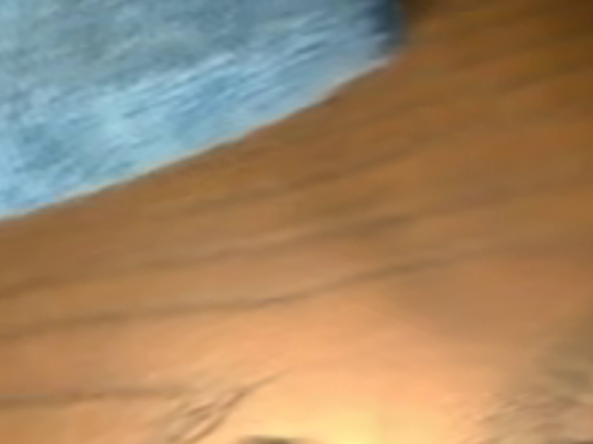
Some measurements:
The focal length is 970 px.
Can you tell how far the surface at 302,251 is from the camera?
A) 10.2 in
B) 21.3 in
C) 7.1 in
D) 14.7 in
C
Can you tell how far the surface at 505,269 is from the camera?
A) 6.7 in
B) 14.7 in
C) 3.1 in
A
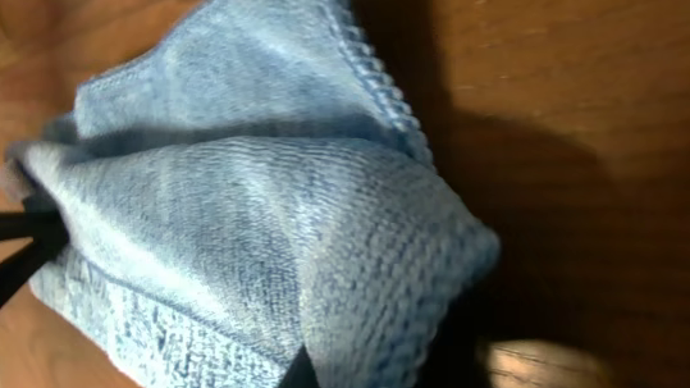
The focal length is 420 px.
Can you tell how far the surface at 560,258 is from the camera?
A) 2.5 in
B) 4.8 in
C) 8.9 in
A
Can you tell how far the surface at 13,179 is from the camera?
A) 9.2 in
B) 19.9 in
A
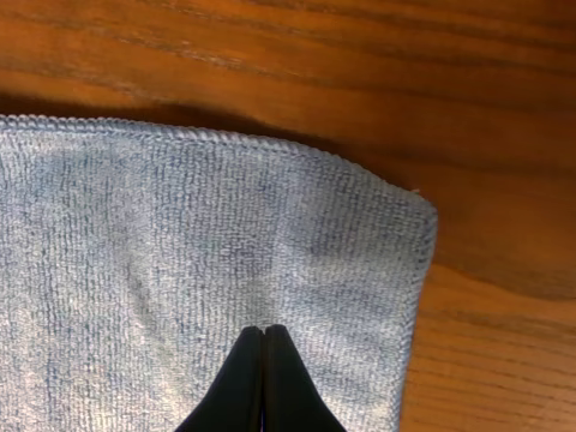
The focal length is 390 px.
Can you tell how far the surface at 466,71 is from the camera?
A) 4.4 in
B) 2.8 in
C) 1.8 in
A
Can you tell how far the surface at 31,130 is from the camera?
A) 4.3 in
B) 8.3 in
A
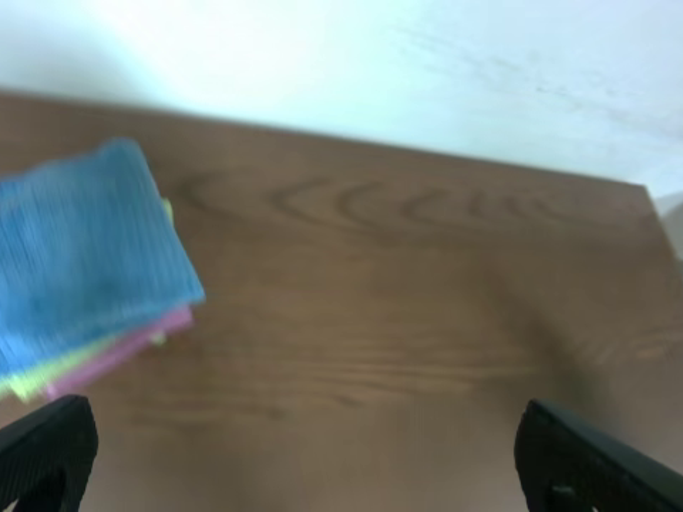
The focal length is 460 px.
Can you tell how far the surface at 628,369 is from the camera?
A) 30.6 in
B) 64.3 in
A
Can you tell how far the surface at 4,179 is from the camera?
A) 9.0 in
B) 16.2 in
B
